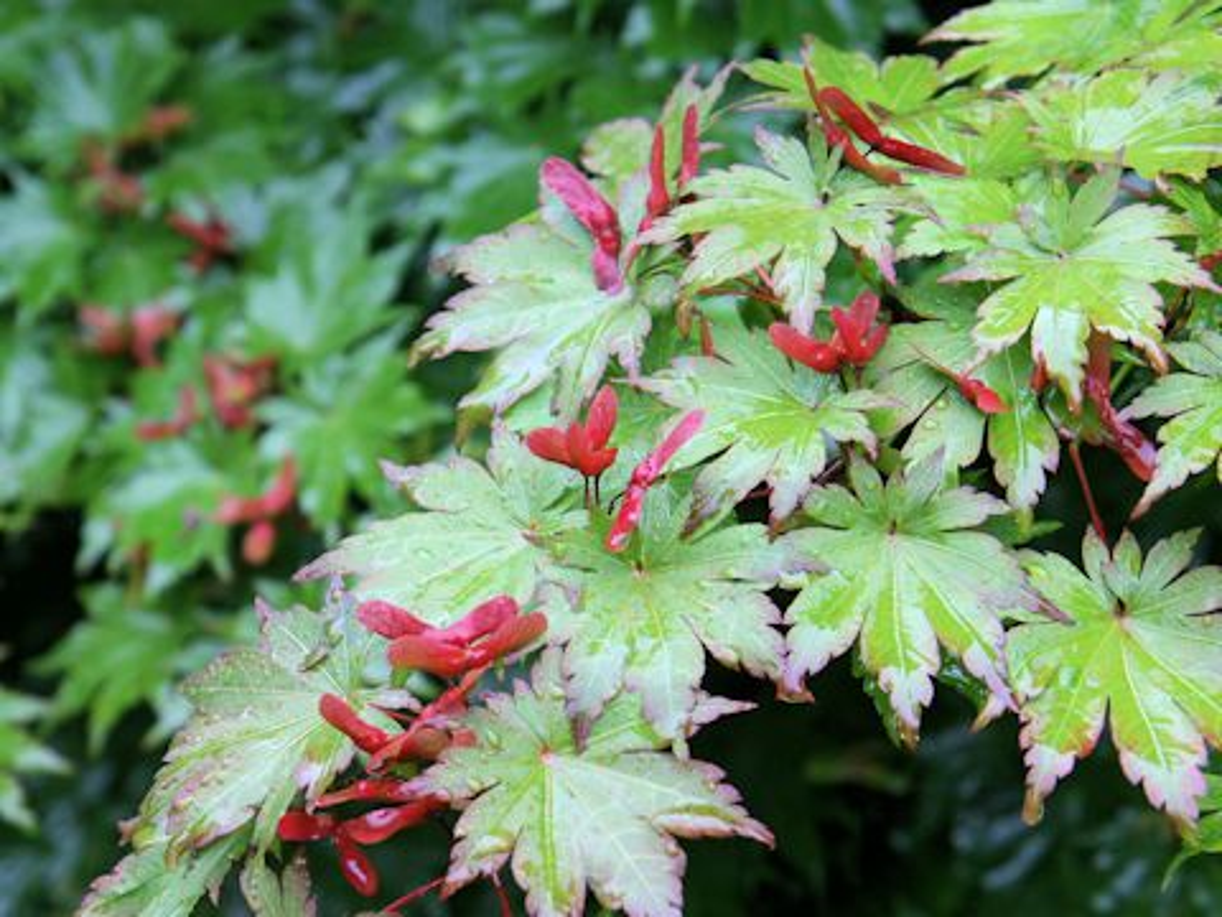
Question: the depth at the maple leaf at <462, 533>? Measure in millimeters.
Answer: Approx. 526 mm.

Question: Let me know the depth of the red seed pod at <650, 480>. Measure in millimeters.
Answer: Approx. 504 mm.

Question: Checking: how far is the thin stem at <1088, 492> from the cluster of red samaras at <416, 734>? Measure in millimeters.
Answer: Approx. 163 mm.

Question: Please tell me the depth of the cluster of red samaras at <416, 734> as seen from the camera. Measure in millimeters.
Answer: Approx. 499 mm.

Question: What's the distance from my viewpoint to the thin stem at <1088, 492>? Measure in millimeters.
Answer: Approx. 526 mm.

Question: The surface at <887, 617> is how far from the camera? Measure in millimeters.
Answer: Approx. 500 mm.

